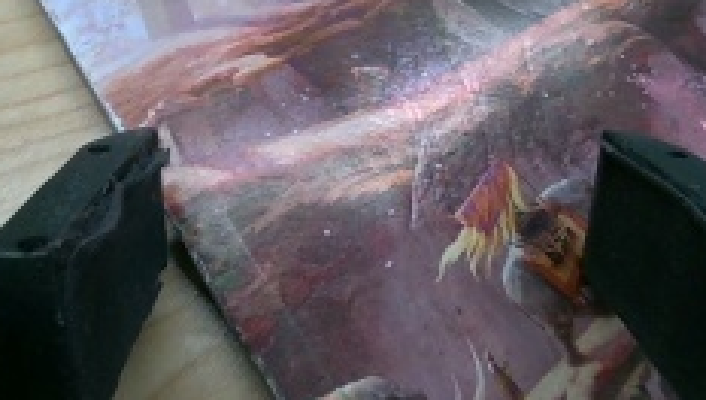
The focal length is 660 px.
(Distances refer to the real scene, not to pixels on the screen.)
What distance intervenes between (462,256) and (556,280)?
0.01 m

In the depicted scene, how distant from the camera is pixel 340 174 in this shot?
0.10 meters

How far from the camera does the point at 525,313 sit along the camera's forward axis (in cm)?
9.6

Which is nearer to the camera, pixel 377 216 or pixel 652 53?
pixel 377 216

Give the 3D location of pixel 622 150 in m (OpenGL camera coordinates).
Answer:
(0.034, 0.007, -0.086)

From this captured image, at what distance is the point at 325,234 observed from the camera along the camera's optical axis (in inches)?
3.74

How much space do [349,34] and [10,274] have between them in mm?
70

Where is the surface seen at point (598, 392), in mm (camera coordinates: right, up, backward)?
(32, -25, -92)

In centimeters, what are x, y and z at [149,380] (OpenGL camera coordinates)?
(-3.1, -2.8, -10.2)

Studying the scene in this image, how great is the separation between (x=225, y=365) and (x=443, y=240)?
0.04 m

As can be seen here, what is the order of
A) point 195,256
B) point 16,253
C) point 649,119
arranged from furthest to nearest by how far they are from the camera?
point 649,119
point 195,256
point 16,253

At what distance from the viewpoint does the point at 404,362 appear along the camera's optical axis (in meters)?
0.09

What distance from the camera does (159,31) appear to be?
107 mm

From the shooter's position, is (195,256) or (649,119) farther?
(649,119)

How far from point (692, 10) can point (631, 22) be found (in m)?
0.01

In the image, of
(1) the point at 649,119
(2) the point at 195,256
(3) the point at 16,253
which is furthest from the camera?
(1) the point at 649,119

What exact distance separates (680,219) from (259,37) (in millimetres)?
69

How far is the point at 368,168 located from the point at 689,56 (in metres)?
0.07

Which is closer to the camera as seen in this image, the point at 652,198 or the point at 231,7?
the point at 652,198

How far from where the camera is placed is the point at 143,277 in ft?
0.27

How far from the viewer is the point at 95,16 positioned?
107 mm

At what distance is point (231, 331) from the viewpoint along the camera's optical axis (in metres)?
0.10

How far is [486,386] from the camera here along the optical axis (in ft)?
0.30
